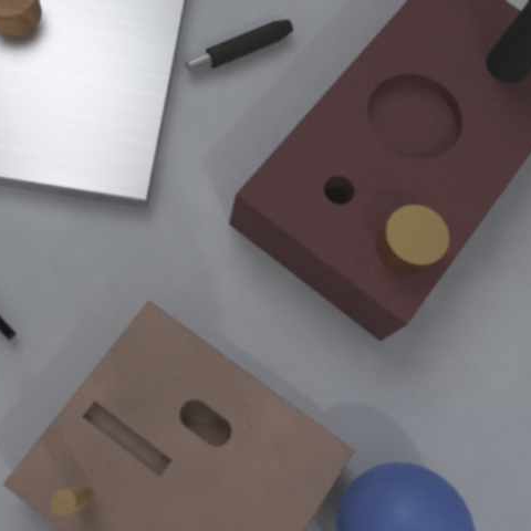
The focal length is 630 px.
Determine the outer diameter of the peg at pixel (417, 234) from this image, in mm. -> 21
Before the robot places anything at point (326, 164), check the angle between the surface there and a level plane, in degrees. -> 0
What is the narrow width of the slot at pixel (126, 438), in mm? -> 6
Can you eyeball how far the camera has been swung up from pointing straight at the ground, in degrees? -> 20
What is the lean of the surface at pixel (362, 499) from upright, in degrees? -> 28
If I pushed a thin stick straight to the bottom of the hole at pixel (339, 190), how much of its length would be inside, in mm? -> 18
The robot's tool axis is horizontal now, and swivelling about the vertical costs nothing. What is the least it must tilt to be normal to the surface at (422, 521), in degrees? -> 79
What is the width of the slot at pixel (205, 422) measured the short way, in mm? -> 10
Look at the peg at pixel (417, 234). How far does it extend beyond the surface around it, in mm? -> 12
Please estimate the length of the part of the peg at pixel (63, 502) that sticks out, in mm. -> 41
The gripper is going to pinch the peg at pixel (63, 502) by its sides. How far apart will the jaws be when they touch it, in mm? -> 6
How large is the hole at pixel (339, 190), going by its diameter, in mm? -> 11
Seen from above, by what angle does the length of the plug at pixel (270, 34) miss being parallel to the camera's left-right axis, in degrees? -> 29
